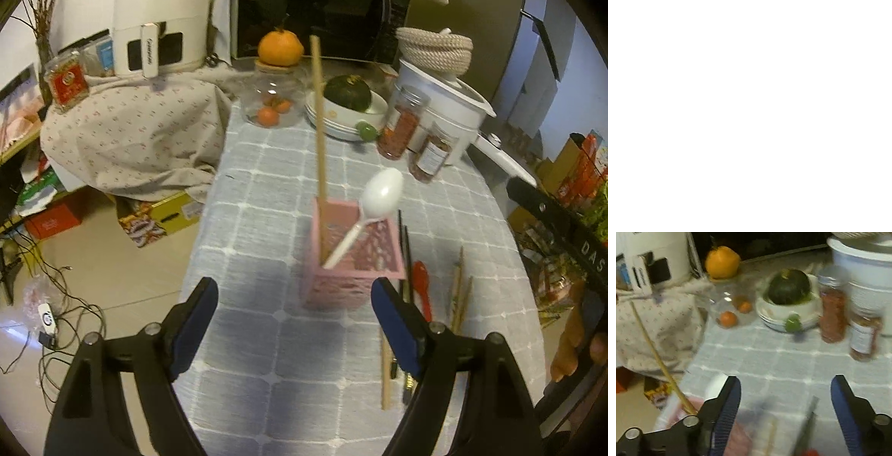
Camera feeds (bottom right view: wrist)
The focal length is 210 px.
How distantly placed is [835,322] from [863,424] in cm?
33.1

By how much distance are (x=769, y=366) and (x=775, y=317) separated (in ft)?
0.349

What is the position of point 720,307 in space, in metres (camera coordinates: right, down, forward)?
(-0.086, -0.092, 0.526)

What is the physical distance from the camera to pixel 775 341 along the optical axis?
453 millimetres

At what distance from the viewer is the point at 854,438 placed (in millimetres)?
69

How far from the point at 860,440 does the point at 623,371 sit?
3.688ft

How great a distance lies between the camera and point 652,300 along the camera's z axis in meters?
0.599

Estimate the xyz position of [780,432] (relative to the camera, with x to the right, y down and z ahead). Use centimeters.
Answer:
(3.5, 13.3, 29.5)

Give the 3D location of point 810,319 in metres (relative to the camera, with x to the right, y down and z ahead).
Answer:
(0.115, -0.049, 0.417)

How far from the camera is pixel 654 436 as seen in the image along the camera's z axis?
0.075 m

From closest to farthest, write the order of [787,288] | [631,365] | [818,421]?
[818,421]
[787,288]
[631,365]

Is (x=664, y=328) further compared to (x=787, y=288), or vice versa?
(x=664, y=328)

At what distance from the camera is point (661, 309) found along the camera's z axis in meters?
0.590

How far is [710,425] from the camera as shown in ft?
0.257

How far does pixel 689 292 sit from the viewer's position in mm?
598

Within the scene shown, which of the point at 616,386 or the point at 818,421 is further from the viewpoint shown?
the point at 616,386

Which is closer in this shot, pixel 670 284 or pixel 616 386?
pixel 670 284

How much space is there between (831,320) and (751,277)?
0.279m

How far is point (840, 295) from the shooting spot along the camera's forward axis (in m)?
0.338

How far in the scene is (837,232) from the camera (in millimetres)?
343

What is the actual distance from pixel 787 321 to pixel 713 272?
20.6 centimetres

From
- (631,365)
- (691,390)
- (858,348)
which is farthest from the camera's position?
(631,365)

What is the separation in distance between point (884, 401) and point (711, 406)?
294 mm
